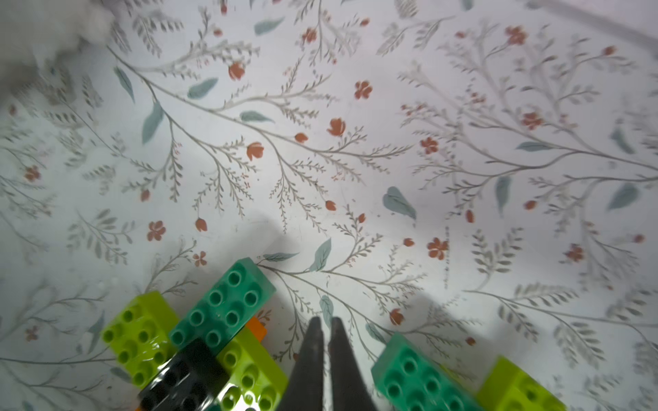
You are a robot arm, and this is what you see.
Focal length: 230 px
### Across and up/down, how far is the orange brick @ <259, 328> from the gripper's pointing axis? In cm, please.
The gripper should go 5.3 cm to the left and 7.5 cm down.

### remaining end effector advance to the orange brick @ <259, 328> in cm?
5.5 cm along the approach axis.

